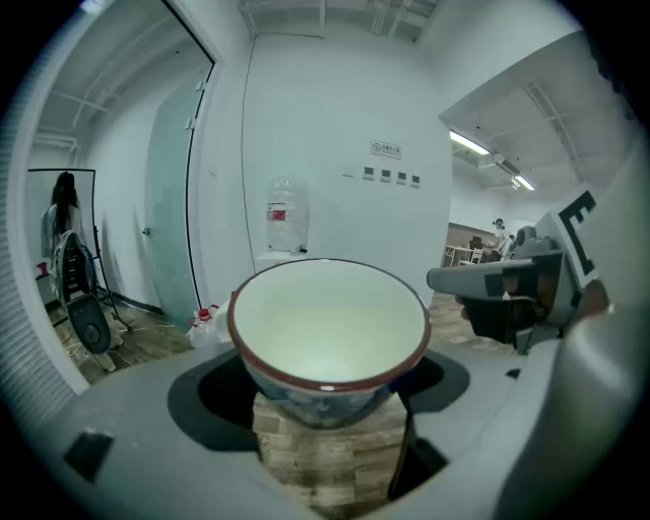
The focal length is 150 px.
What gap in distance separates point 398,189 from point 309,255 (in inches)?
34.80

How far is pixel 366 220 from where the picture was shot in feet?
3.723

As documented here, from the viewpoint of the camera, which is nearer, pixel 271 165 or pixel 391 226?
pixel 271 165

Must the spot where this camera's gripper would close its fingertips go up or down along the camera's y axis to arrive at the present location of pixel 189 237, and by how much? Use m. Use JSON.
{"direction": "up", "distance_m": 0.200}

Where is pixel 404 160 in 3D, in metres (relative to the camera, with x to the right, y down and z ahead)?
(0.639, -0.802, 1.031)

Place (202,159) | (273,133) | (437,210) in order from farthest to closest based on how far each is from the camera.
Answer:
(437,210), (273,133), (202,159)

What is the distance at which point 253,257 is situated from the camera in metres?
1.119

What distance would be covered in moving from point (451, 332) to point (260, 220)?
7.599ft

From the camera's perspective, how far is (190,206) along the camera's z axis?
75.4 centimetres

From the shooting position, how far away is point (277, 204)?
32.84 inches

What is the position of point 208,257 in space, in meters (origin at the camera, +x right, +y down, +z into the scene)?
(-0.850, -0.019, 0.958)

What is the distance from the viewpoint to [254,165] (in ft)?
3.167

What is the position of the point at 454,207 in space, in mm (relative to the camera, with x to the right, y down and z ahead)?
(3436, -1400, 3260)

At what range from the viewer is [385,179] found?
1.063 metres

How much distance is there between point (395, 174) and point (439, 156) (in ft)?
1.718

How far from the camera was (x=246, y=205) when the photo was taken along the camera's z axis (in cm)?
102.6

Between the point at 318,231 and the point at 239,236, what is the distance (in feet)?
1.996

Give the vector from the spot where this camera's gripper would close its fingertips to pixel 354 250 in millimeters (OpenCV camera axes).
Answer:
(222, -130, 1073)

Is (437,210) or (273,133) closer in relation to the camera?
(273,133)

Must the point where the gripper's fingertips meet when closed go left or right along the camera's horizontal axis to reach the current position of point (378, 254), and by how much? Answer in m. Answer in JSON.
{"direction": "right", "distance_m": 0.420}

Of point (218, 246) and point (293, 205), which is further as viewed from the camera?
point (218, 246)

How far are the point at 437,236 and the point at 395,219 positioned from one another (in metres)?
0.466

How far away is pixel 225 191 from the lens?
3.228 feet

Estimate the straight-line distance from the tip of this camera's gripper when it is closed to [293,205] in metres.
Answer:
0.842

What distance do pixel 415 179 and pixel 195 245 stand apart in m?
1.719

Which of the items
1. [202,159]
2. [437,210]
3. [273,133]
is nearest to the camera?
[202,159]

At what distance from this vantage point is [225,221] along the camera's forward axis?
103.7 cm
